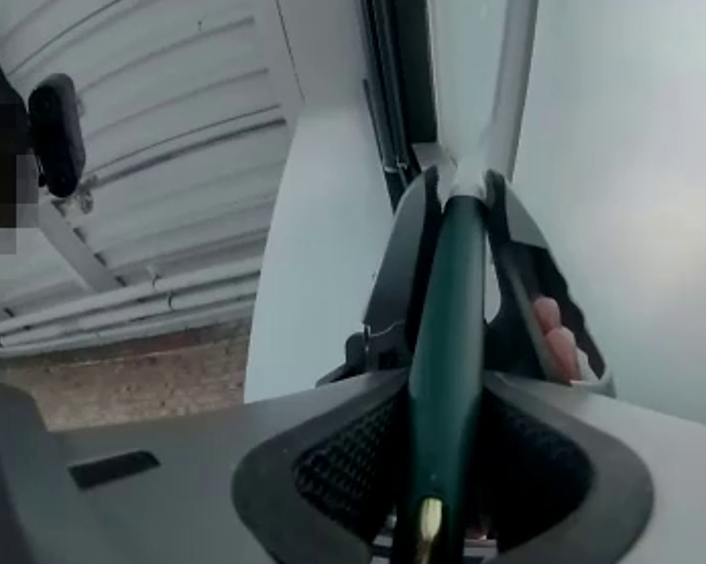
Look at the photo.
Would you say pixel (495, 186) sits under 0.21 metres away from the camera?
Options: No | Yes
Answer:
Yes
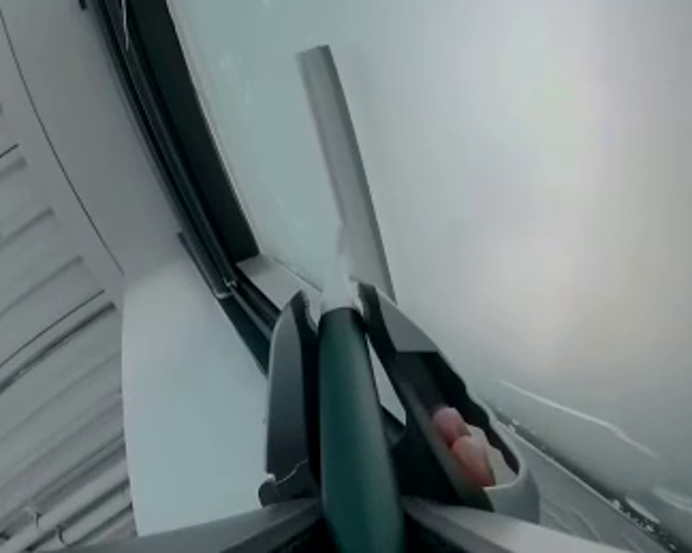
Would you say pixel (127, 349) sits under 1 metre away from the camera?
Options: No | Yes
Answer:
Yes
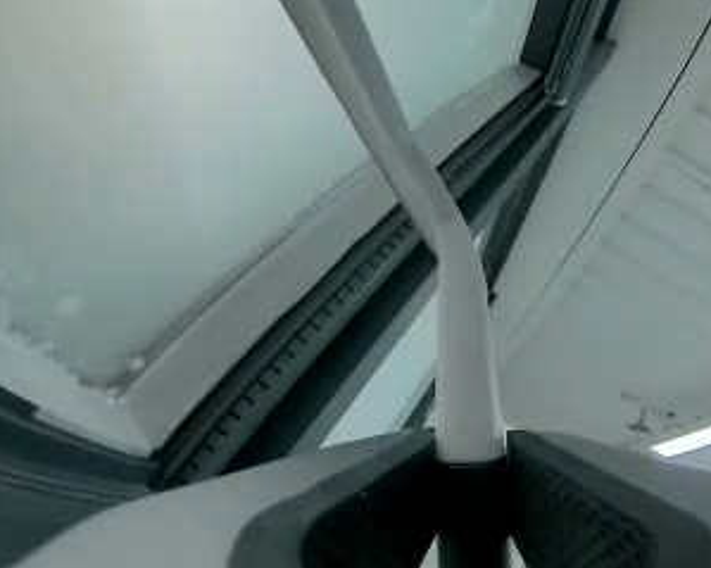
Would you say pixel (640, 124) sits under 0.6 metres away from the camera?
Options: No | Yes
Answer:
No
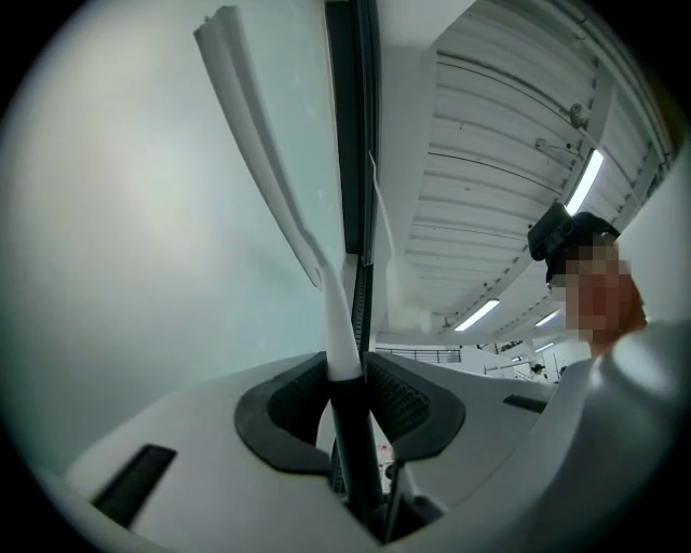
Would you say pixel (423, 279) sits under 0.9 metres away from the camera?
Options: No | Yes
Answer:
No
